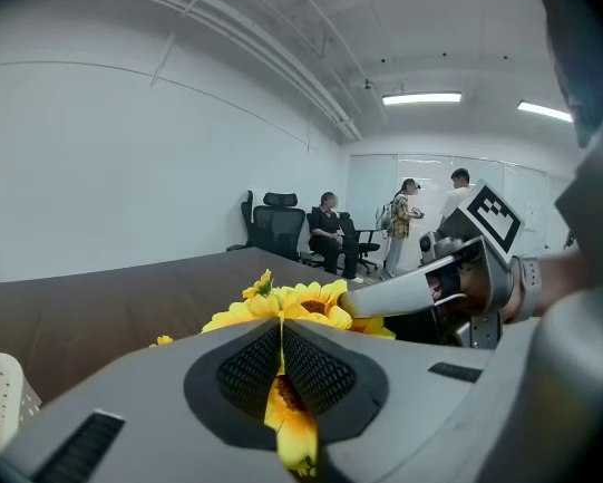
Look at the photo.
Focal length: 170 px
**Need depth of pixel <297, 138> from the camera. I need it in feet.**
approx. 7.8 ft

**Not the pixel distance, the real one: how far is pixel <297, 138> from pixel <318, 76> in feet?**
approx. 4.4 ft

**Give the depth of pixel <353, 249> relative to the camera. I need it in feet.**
approx. 8.1 ft

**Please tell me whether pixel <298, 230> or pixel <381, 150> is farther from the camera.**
pixel <381, 150>

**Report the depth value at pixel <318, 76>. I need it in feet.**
approx. 7.3 ft

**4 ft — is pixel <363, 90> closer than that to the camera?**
no

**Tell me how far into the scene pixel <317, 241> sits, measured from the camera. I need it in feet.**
approx. 8.6 ft

